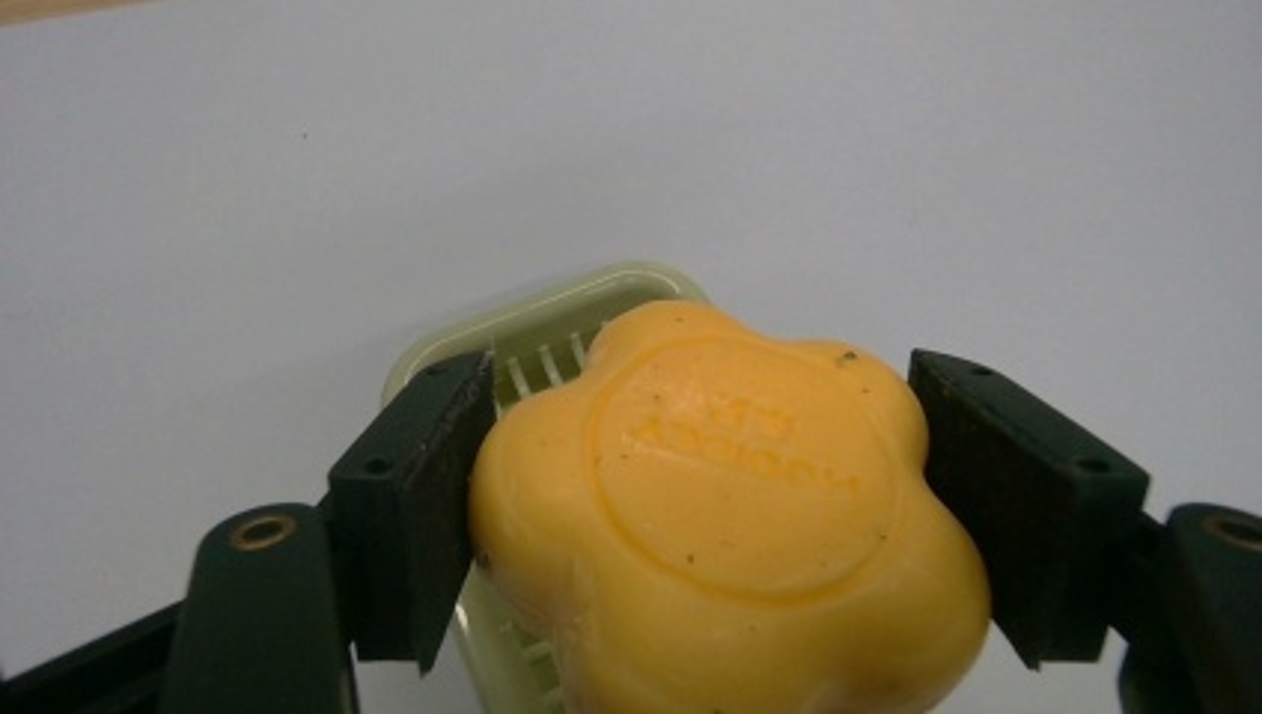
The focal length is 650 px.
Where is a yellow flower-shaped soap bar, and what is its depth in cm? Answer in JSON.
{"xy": [721, 542], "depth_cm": 6.7}
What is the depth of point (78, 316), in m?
0.18
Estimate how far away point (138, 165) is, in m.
0.21
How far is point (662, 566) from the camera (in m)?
0.07
